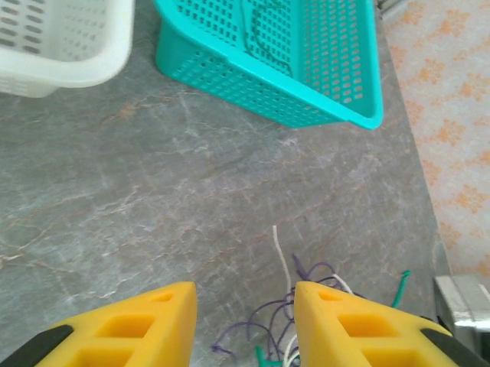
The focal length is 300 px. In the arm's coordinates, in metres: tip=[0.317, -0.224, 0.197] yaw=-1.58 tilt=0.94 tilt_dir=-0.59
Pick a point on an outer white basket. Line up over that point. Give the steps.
Outer white basket: at (69, 43)
Spot straight below the gripper: (108, 283)
Error right in the image ≈ -0.057 m
Error up in the image ≈ 0.177 m
Image right, in the arm's axes = (cos(yaw), sin(yaw)) = (cos(-1.58), sin(-1.58)) = (-0.009, -1.000)
Image up, in the arm's axes = (-sin(yaw), cos(yaw)) = (1.000, -0.009)
Move = error right × image right + error up × image up = -0.057 × (-0.009, -1.000) + 0.177 × (1.000, -0.009) = (0.178, 0.055) m
Goal = tip + move = (0.317, -0.224) + (0.178, 0.055) = (0.495, -0.169) m
Length of the move = √(0.178² + 0.055²) = 0.186 m
Already lined up (within 0.02 m)? 0.186 ≥ 0.02, so no
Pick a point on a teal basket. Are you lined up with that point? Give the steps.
Teal basket: at (295, 61)
Spot straight below the gripper: (108, 283)
Error right in the image ≈ 0.214 m
Error up in the image ≈ 0.296 m
Image right, in the arm's axes = (cos(yaw), sin(yaw)) = (cos(-1.58), sin(-1.58)) = (-0.009, -1.000)
Image up, in the arm's axes = (-sin(yaw), cos(yaw)) = (1.000, -0.009)
Move = error right × image right + error up × image up = 0.214 × (-0.009, -1.000) + 0.296 × (1.000, -0.009) = (0.294, -0.217) m
Goal = tip + move = (0.317, -0.224) + (0.294, -0.217) = (0.611, -0.441) m
Length of the move = √(0.294² + (-0.217)²) = 0.365 m
Lined up (within 0.02 m)? 0.365 ≥ 0.02, so no
